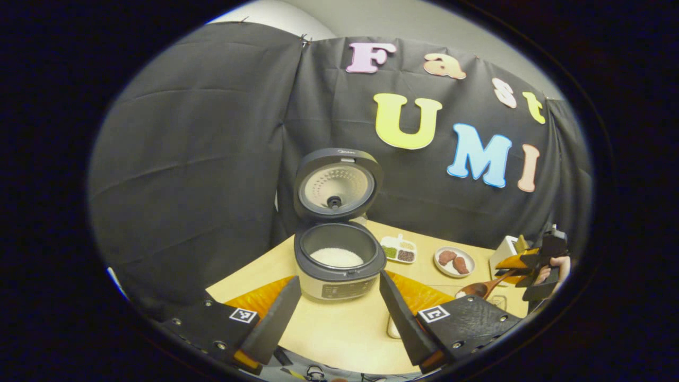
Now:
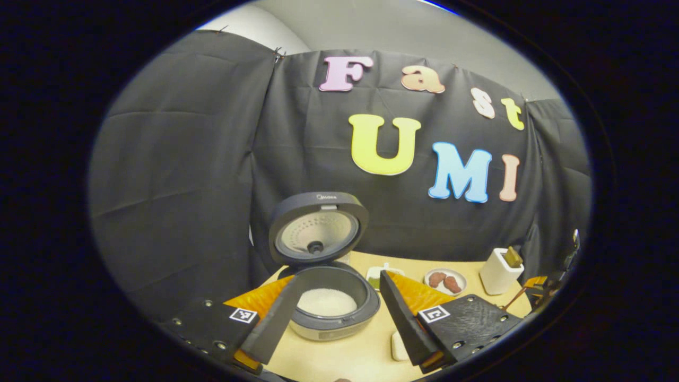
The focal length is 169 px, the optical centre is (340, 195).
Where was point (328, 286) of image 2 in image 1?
[340, 245]
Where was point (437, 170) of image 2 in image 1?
[457, 149]
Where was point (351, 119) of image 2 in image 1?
[376, 97]
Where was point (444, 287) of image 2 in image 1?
[453, 267]
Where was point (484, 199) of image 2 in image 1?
[501, 184]
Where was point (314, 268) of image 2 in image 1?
[331, 224]
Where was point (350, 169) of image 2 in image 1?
[374, 141]
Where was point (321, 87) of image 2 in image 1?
[348, 69]
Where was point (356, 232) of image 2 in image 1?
[372, 190]
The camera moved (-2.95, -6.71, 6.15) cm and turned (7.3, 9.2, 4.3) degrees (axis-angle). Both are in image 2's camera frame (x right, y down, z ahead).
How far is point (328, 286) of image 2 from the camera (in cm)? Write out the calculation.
In image 1: (340, 245)
Lens distortion: too large to triangulate
Depth by eye: about 45.9 cm
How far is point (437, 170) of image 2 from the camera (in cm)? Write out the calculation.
In image 1: (457, 149)
Lens distortion: too large to triangulate
Depth by eye: about 74.4 cm
